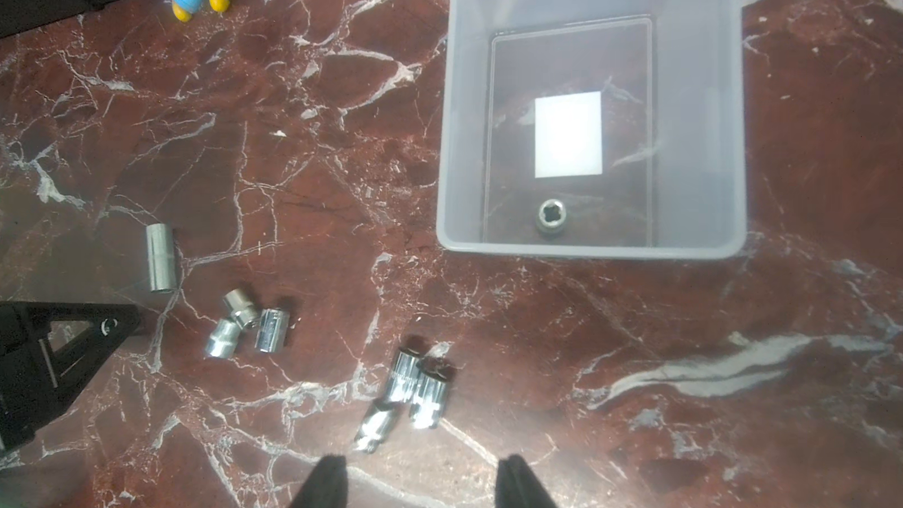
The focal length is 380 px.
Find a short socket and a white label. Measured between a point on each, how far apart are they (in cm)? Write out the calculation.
Short socket: at (241, 308), depth: about 25.7 cm
White label: at (569, 150), depth: about 21.8 cm
Offset across the image: about 22.3 cm
Depth offset = 25.7 - 21.8 = 3.9 cm
Total distance = sqrt(offset across the image^2 + depth offset^2) = sqrt(22.3^2 + 3.9^2) = 22.6 cm
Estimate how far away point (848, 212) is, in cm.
18.0
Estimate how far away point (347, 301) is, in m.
0.250
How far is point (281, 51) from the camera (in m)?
0.289
